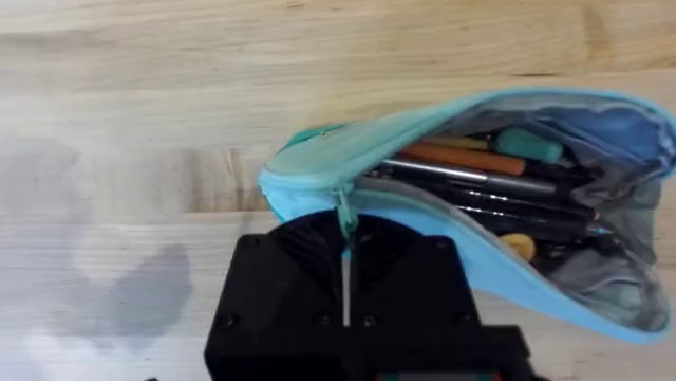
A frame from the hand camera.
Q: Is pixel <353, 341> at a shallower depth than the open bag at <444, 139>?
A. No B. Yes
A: B
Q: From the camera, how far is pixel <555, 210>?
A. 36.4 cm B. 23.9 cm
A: B
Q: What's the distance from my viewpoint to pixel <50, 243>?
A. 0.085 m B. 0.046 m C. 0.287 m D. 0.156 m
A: C
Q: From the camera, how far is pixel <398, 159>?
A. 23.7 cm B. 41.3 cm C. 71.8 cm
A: A
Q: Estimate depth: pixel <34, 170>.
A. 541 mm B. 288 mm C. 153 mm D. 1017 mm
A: B
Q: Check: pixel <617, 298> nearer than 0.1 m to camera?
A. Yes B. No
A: B
